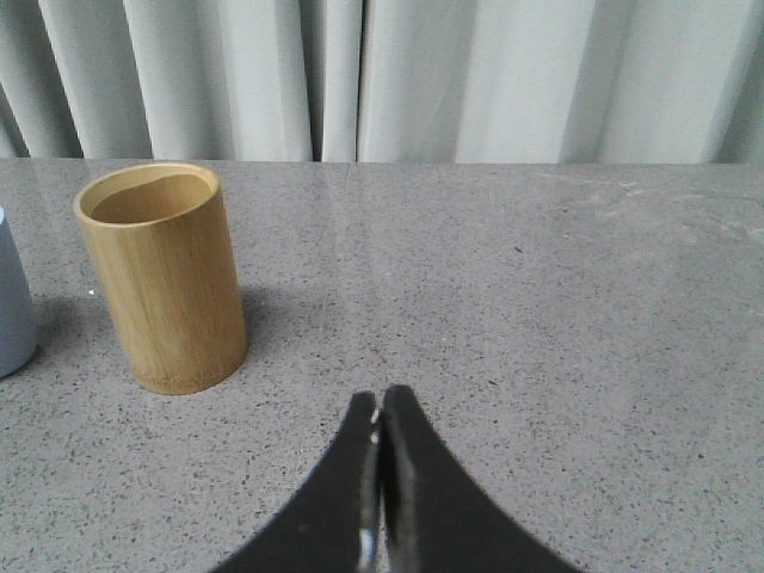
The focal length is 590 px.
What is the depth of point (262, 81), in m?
0.646
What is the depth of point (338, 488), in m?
0.078
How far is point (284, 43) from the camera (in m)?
0.618
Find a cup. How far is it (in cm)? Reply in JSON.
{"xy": [195, 331], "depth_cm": 35.8}
